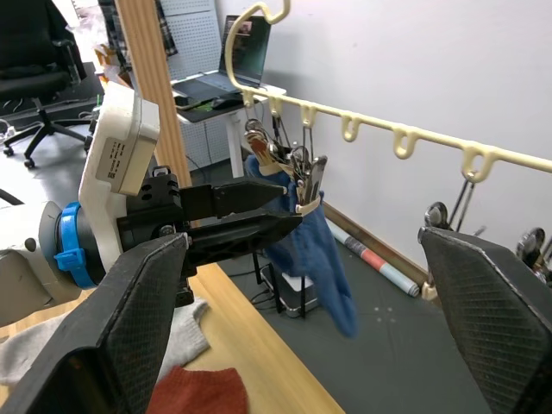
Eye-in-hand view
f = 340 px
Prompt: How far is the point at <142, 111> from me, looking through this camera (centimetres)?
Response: The depth is 15 centimetres.

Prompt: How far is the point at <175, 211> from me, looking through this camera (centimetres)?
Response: The depth is 18 centimetres.

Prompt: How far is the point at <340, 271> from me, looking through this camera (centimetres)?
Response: The depth is 28 centimetres.

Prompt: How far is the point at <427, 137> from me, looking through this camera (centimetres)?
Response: The depth is 16 centimetres.

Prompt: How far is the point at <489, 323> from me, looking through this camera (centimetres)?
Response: The depth is 7 centimetres.

